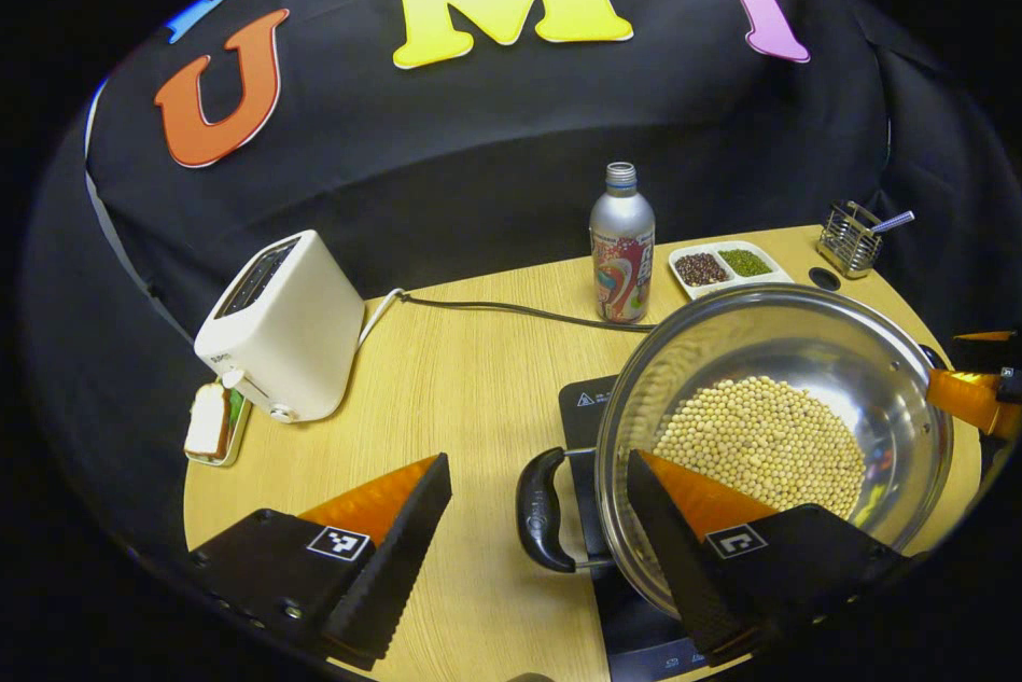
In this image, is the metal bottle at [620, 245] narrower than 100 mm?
yes

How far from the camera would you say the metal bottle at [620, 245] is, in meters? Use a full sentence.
In this image, the depth of the metal bottle at [620, 245] is roughly 0.262 m.

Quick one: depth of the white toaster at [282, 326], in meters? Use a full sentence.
Relative to the camera, the white toaster at [282, 326] sits at a depth of 0.241 m.

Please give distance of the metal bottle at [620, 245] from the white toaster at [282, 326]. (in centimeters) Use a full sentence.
A straight line from the metal bottle at [620, 245] to the white toaster at [282, 326] would be 30.2 cm long.

